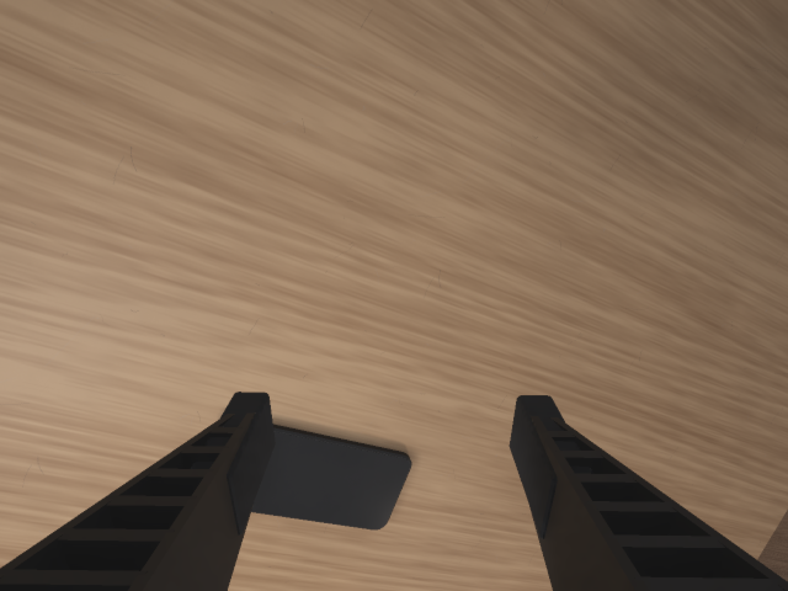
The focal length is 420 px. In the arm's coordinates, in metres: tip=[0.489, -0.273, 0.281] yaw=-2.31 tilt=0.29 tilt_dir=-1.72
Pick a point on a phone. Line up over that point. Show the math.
Phone: pixel (331, 480)
Going straight down, the gripper lands at: (329, 279)
Error right in the image ~ -0.003 m
Error up in the image ~ -0.163 m
Image right, in the arm's axes = (cos(yaw), sin(yaw)) = (cos(-2.31), sin(-2.31)) = (-0.674, -0.739)
Image up, in the arm's axes = (-sin(yaw), cos(yaw)) = (0.739, -0.674)
Move = error right * image right + error up * image up = -0.003 * (-0.674, -0.739) + (-0.163) * (0.739, -0.674) = (-0.118, 0.112) m
Target = tip + move = (0.489, -0.273) + (-0.118, 0.112) = (0.371, -0.161) m
Distance to move = sqrt((-0.118)**2 + 0.112**2) = 0.163 m
Lined up already (within 0.02 m)? 0.163 >= 0.02, so no
